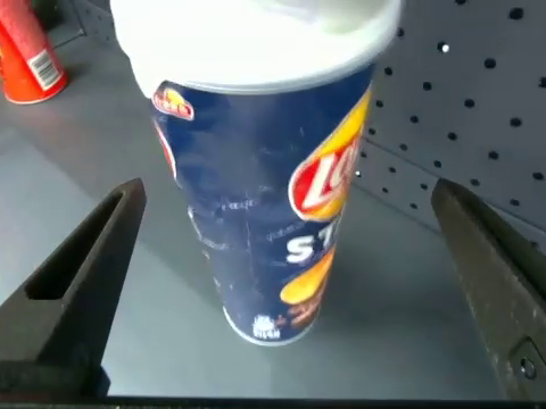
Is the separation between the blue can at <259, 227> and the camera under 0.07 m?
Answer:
Nope.
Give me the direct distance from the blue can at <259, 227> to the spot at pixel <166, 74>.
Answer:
~0.060 m
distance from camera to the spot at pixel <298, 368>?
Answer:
Maybe 0.234 m.
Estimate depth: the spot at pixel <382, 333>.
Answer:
Somewhere near 0.249 m.
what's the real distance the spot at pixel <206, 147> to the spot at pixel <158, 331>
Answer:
0.188 m
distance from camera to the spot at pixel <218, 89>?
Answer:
Close to 0.079 m.
